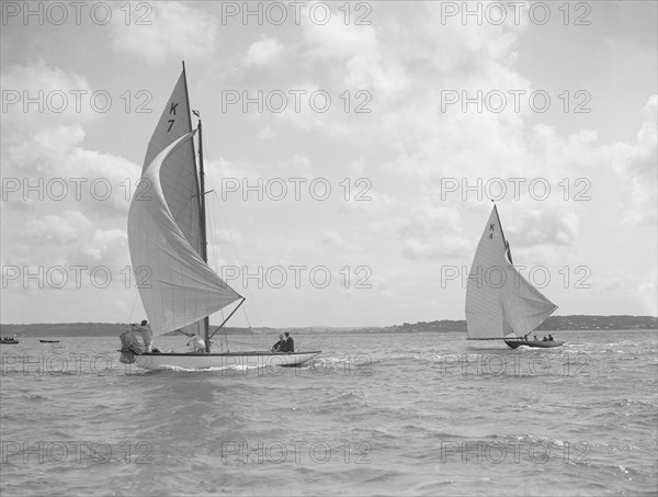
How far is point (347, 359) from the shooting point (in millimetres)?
53938

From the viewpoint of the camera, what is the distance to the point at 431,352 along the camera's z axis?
68.9 metres

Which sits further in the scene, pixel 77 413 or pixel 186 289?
pixel 186 289

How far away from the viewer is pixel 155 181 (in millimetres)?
30906

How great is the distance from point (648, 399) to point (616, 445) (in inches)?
327

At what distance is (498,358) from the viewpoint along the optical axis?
5112 cm

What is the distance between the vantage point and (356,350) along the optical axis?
7806 cm

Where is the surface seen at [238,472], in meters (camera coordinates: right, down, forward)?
(-1.64, 4.06, 13.02)

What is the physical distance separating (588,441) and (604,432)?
4.32 ft

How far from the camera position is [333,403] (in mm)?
23188

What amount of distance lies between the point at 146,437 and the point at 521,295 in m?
45.7

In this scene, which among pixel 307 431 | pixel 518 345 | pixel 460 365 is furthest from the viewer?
pixel 518 345

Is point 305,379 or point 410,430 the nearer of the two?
point 410,430

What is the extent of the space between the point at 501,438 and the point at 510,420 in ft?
9.74

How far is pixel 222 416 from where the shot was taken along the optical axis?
20031mm

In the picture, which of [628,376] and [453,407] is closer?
[453,407]

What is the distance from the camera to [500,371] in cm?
3784

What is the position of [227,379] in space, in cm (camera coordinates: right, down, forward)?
(-425, 546, 2998)

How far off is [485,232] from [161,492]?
49473mm

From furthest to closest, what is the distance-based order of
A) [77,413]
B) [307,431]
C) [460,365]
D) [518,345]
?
1. [518,345]
2. [460,365]
3. [77,413]
4. [307,431]

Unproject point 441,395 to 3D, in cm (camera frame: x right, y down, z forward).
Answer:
(402, 525, 2561)

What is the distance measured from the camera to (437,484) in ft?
39.9

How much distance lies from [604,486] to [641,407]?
9993 millimetres
